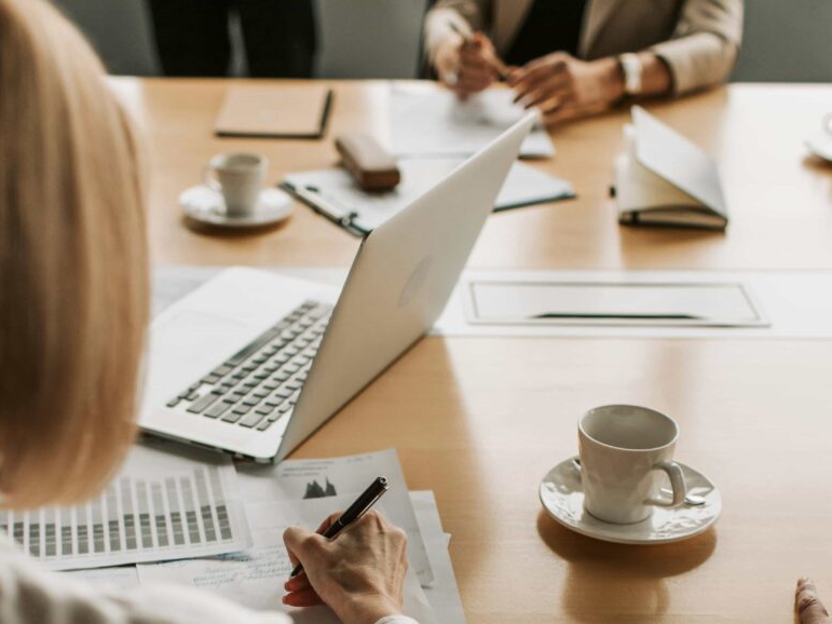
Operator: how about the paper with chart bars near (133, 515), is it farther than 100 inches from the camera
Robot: Nope.
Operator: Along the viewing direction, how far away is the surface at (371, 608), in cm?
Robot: 129.2 centimeters.
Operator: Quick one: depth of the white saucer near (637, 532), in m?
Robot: 1.421 meters.
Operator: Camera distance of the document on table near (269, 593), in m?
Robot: 1.361 meters.
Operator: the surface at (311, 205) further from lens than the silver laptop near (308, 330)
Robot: Yep.
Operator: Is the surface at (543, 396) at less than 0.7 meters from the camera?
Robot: Nope.
